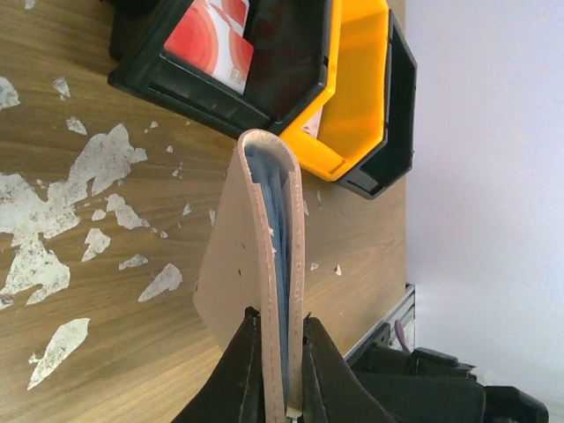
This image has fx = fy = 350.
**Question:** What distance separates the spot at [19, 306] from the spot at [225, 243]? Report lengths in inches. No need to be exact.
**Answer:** ~4 inches.

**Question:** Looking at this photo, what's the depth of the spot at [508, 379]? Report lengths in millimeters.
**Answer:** ~687 millimeters.

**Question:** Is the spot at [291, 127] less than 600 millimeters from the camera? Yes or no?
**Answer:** Yes.

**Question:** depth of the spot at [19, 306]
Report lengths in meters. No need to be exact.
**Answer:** ~0.16 meters.

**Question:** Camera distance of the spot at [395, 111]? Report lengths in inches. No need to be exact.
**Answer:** ~18 inches.

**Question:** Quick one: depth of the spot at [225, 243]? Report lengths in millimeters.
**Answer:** ~121 millimeters.

